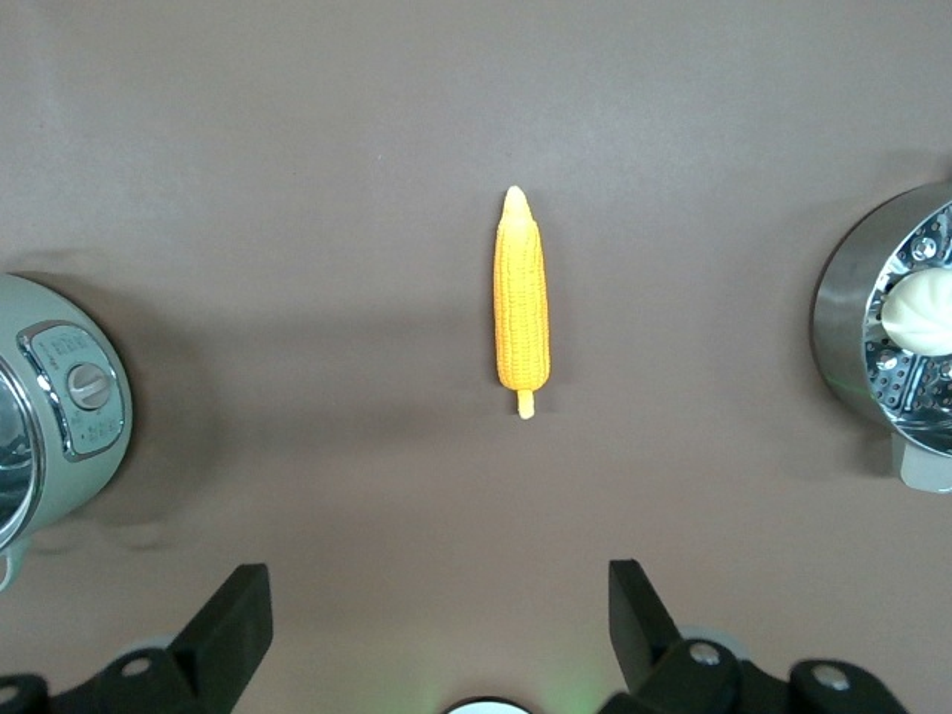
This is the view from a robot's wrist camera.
Should the TCP slide left or right to align with the pot at pixel (52, 403)?
Left
How far must the jaws travel forward to reach the level of the pot at pixel (52, 403)?
30.1cm
